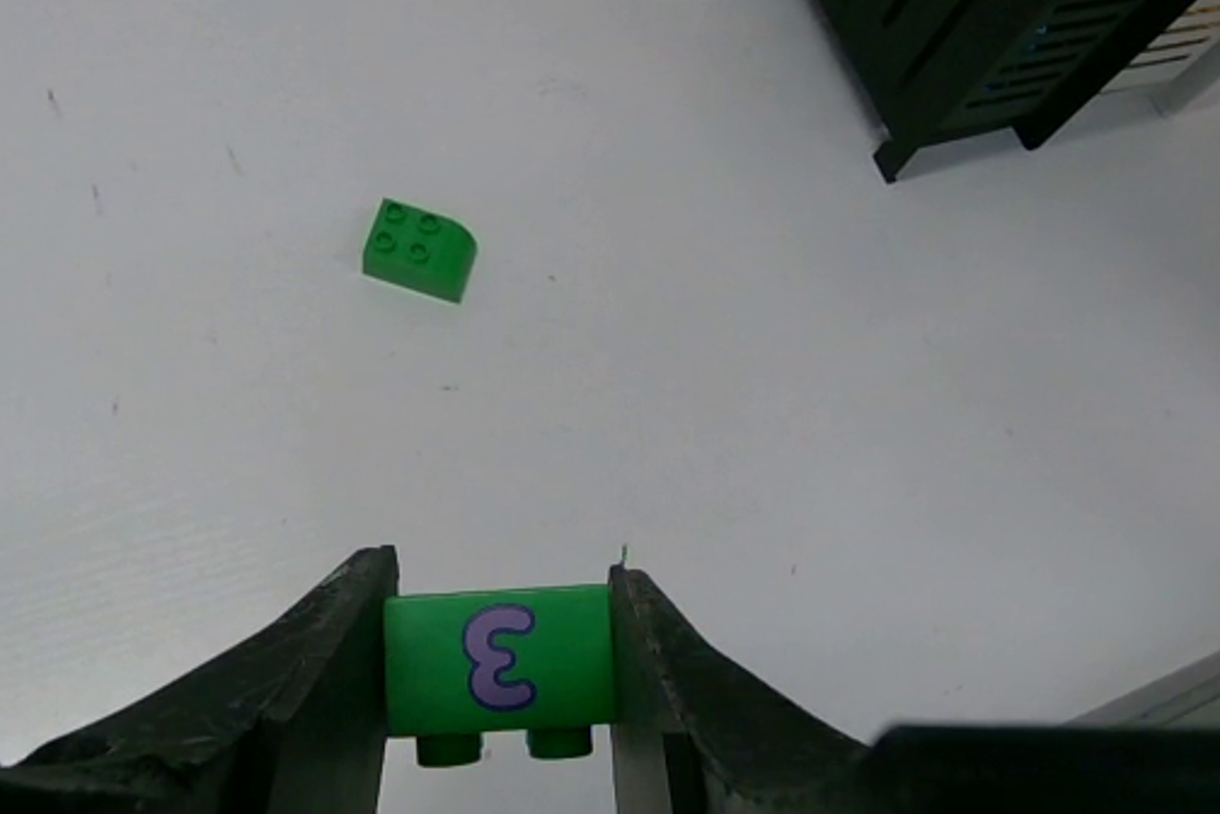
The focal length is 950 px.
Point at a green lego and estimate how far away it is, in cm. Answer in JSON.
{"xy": [419, 250], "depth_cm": 42.9}
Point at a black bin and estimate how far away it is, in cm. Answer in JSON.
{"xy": [983, 6], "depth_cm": 42.6}
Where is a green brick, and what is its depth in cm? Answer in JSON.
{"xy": [451, 643], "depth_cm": 10.6}
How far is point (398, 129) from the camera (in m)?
0.47
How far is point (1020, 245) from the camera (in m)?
0.52
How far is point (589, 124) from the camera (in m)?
0.49
